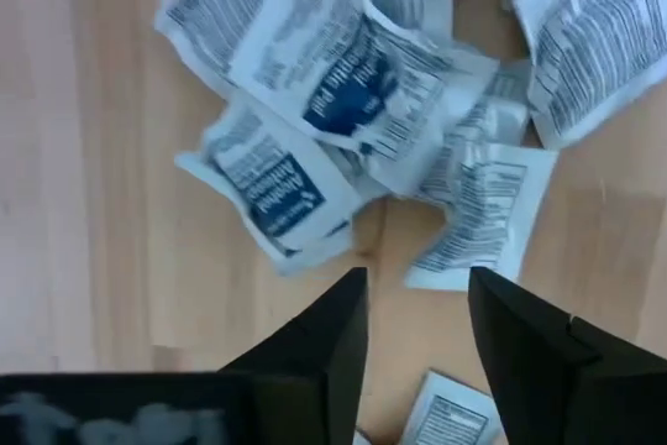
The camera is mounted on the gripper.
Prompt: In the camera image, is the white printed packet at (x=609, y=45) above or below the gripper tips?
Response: above

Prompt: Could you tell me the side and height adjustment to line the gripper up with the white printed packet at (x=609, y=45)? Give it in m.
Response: 0.048 m right, 0.062 m up

